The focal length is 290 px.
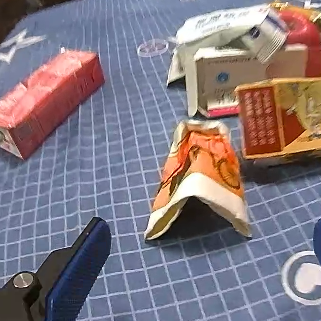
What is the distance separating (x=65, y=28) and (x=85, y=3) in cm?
13.8

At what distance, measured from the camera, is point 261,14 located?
238 mm

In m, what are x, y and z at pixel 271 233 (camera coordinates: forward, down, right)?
(0.176, 0.048, 0.071)

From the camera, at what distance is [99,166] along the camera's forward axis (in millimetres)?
240

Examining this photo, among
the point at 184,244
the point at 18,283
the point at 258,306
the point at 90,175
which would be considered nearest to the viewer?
the point at 18,283

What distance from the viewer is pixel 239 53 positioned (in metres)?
0.239

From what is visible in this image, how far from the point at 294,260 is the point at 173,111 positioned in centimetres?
17.5

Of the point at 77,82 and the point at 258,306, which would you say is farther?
the point at 77,82

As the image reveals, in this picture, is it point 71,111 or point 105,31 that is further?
point 105,31

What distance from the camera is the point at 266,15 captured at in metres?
0.234

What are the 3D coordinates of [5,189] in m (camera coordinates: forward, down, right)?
(0.235, 0.027, -0.139)

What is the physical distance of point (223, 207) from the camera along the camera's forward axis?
16.2 cm

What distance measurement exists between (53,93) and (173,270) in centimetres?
19.9

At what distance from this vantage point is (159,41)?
394mm

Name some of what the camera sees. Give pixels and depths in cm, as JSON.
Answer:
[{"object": "table", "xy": [32, 244], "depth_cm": 19.4}]

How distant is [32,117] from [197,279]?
7.82 inches

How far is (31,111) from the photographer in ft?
0.824

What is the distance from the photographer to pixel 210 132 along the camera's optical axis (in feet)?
0.698
